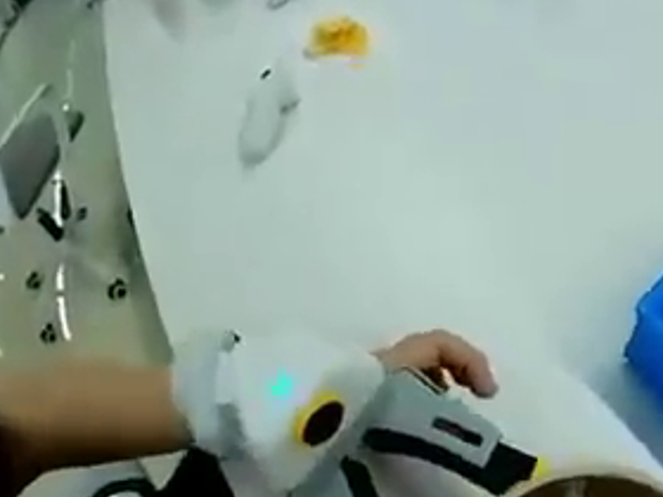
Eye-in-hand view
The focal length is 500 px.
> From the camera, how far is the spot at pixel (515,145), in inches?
18.2
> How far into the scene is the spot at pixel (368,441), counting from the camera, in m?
0.245
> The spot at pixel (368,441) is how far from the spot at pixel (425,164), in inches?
12.0
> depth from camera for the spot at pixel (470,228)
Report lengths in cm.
41.5
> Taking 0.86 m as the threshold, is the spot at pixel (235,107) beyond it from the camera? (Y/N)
N
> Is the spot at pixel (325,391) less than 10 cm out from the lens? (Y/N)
N
